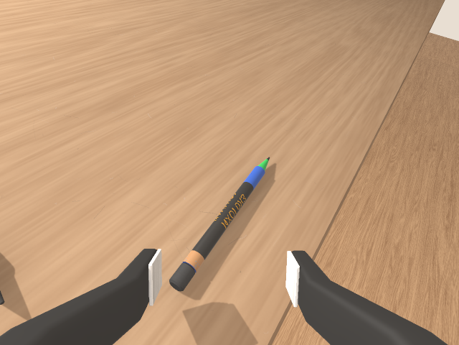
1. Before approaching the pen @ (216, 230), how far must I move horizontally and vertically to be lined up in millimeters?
Left by 5 mm, up by 7 mm
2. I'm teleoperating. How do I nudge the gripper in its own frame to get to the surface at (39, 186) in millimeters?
Left by 125 mm, up by 30 mm, forward by 55 mm
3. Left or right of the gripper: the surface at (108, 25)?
Left
